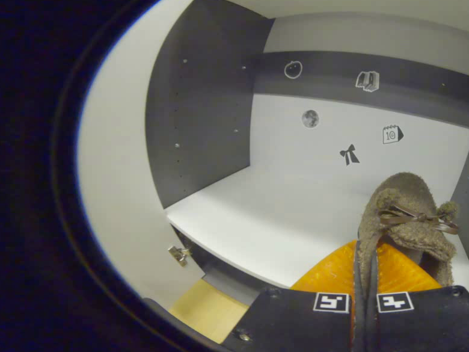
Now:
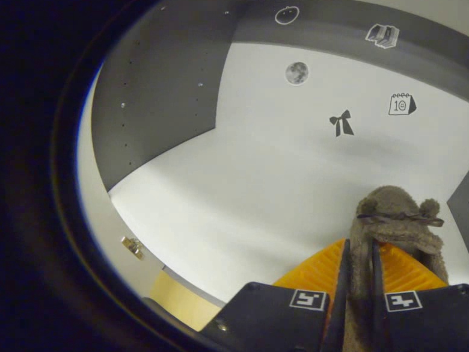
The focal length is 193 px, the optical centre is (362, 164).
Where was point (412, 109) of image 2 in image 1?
[400, 137]
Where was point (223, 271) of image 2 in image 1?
[264, 258]
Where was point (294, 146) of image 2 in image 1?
[315, 175]
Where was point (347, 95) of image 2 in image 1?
[349, 132]
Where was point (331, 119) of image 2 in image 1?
[341, 152]
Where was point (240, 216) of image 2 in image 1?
[278, 225]
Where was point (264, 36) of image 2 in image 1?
[278, 89]
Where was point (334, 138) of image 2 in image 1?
[345, 166]
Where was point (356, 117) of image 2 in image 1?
[359, 149]
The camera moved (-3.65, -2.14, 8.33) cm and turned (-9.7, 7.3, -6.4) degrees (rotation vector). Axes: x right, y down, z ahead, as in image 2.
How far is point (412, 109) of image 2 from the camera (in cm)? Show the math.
Match in image 1: (400, 137)
Lens distortion: too large to triangulate
Depth ~ 27.0 cm
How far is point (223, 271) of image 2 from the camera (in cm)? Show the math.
Match in image 1: (264, 258)
Lens distortion: too large to triangulate
Depth ~ 11.0 cm
